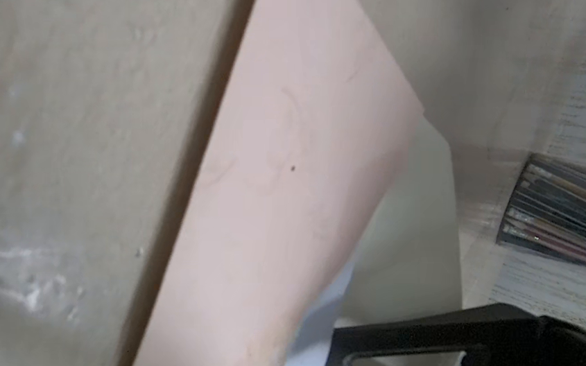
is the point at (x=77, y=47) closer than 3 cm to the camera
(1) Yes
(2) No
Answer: 2
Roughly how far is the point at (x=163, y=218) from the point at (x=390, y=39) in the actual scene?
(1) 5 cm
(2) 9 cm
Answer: 2
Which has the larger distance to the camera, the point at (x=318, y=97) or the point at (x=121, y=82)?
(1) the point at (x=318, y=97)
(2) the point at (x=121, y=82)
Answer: 1
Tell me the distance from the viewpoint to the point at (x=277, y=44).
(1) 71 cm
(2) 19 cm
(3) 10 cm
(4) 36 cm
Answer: 3
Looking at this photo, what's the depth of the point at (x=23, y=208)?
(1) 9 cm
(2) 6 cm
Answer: 2
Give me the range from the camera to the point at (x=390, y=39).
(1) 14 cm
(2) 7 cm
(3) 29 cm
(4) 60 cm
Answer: 1
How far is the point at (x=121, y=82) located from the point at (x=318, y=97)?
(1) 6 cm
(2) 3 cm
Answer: 1
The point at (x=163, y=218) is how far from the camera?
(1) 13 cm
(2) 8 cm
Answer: 2
